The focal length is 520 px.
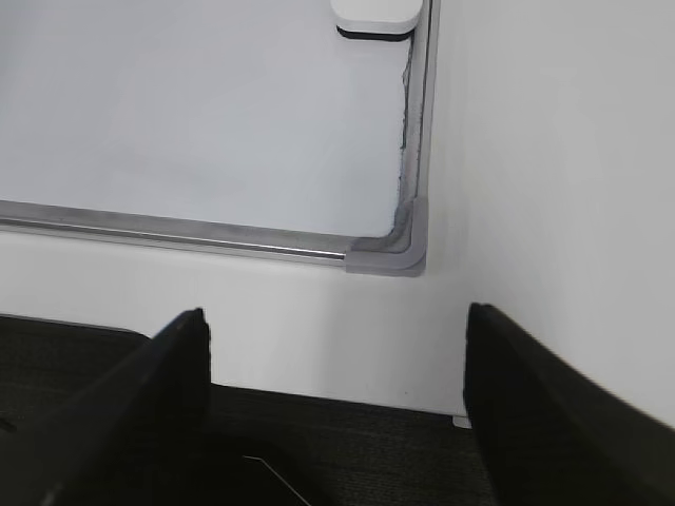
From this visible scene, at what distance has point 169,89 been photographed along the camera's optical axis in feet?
1.16

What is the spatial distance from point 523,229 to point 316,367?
14.8cm

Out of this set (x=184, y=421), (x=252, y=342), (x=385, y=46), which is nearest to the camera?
(x=184, y=421)

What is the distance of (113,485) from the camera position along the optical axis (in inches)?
2.77

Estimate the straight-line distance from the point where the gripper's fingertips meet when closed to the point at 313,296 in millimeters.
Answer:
187

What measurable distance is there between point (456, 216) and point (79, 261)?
23.3cm

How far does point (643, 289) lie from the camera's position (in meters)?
0.30

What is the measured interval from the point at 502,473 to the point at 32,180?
13.29 inches

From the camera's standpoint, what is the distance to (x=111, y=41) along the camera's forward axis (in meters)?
0.37

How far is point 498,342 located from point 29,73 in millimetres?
385

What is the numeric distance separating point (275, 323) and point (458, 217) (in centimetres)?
12.8

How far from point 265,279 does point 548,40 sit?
9.83 inches

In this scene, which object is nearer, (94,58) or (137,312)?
(137,312)

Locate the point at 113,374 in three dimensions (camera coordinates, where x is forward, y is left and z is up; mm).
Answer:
(88, 38, -24)

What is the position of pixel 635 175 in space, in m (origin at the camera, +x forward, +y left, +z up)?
(0.321, -0.182, 0.036)

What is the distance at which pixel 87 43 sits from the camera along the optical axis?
0.37 metres

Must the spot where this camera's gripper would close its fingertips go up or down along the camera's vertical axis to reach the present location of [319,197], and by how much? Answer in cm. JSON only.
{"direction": "up", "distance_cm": 4.8}

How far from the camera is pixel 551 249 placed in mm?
309

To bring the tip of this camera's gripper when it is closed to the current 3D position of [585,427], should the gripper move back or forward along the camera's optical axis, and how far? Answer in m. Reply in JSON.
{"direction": "back", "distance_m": 0.047}

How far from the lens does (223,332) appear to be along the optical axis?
0.30 meters

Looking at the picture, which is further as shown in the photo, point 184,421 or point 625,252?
point 625,252

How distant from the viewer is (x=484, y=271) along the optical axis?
0.31 meters

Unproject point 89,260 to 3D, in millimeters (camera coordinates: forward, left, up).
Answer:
(320, 154, -17)

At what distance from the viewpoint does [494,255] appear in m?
0.31

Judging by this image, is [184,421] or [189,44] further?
[189,44]

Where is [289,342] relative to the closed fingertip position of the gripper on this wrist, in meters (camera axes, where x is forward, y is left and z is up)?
(0.178, 0.028, -0.037)

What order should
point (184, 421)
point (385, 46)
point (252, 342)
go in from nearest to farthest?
point (184, 421)
point (252, 342)
point (385, 46)
